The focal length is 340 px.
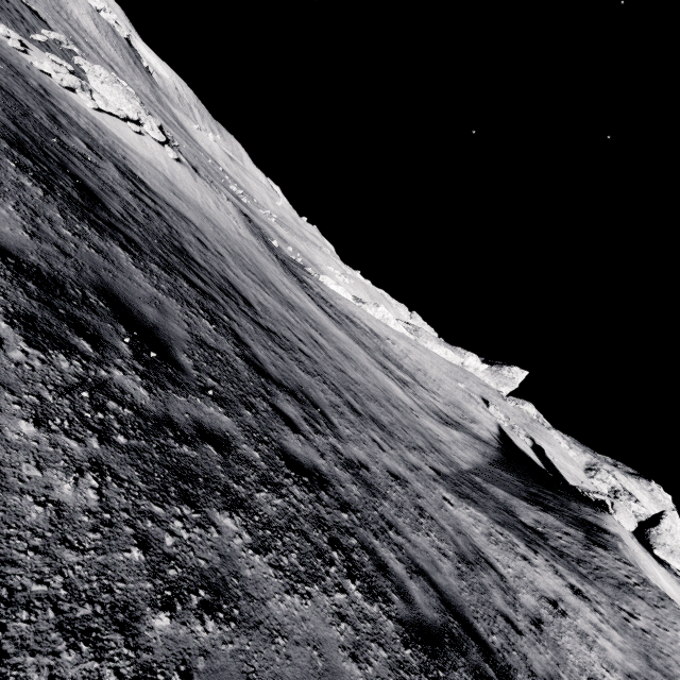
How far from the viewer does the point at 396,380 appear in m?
21.1

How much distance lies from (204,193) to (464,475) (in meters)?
17.7

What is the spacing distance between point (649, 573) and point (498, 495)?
39.8 feet

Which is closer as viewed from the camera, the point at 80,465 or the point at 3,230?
the point at 80,465

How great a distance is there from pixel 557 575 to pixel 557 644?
10.3 feet

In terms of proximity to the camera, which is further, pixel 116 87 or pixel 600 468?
pixel 600 468

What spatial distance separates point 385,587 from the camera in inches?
147

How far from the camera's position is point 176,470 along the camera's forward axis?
2.50 metres

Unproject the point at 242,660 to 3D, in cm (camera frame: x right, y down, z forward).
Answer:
(-53, 174, 184)

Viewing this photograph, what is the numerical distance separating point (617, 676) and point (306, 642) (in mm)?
10621

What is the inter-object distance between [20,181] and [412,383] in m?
23.6

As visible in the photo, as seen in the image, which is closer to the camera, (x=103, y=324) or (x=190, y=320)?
(x=103, y=324)

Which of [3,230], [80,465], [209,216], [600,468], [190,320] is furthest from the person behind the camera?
[600,468]

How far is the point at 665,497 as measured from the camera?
1594 inches

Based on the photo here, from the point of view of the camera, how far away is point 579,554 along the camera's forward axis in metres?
12.9

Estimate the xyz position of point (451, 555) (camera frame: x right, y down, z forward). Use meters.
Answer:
(2.17, 4.20, 6.64)

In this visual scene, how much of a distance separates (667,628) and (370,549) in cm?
1491

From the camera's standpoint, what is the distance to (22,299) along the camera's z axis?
2533 mm

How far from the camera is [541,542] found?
1201 centimetres

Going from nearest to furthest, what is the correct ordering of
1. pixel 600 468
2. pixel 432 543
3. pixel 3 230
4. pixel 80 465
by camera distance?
pixel 80 465 < pixel 3 230 < pixel 432 543 < pixel 600 468

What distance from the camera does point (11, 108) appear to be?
20.2 feet

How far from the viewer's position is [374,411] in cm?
1127

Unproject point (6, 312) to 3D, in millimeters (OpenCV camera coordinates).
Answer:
(-2266, -184, 2312)
